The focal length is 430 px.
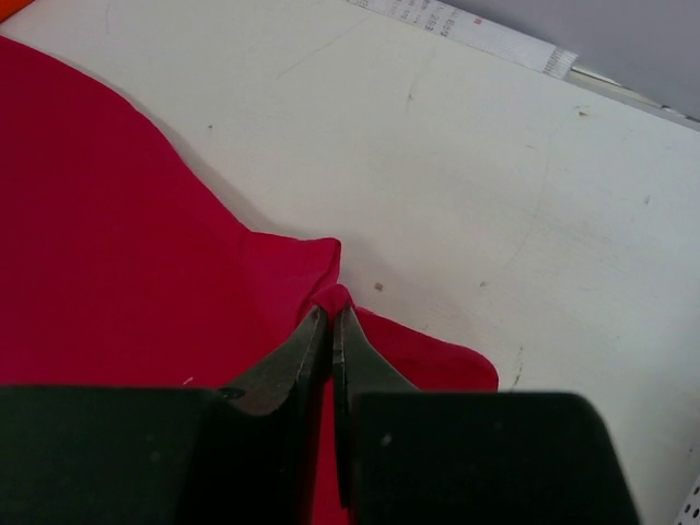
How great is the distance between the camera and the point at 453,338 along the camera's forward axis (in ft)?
0.963

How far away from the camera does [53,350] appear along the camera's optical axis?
1.092 ft

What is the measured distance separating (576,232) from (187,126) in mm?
331

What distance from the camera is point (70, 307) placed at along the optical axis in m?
0.340

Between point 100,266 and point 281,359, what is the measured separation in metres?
0.314

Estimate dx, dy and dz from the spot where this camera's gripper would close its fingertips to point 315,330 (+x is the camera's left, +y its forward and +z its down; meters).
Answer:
(0.003, -0.031, 0.000)

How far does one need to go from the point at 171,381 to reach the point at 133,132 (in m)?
0.223

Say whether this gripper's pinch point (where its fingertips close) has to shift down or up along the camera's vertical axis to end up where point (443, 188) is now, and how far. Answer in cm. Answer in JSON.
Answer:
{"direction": "up", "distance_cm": 7.8}

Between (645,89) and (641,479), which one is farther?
(645,89)

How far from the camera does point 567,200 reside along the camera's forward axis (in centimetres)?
30.9

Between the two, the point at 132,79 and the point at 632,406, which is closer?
the point at 632,406

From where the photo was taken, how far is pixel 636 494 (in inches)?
9.95

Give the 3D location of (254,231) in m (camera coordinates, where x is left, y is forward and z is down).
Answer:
(0.076, 0.338, -0.030)

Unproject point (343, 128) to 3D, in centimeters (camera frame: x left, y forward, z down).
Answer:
(0.5, 35.4, -11.6)

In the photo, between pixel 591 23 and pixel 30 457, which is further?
pixel 591 23

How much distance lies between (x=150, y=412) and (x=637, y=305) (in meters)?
0.324

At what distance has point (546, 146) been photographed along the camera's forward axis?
1.060 ft

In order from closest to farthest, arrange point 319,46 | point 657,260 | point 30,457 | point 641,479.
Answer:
point 30,457 < point 641,479 < point 657,260 < point 319,46

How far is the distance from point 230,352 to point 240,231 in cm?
9.4

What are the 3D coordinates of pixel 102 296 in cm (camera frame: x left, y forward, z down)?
(19.8, 33.9, 2.2)

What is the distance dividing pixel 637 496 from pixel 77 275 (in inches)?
16.80

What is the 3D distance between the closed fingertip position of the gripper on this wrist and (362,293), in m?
0.164

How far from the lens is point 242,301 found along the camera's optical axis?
0.325m

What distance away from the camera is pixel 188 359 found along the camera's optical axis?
318 mm

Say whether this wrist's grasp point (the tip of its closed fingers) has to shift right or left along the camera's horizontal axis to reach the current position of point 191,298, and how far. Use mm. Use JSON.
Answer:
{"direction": "left", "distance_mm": 116}

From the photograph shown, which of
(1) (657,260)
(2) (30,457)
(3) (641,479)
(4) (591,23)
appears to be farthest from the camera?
(4) (591,23)

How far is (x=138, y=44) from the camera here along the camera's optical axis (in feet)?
1.365
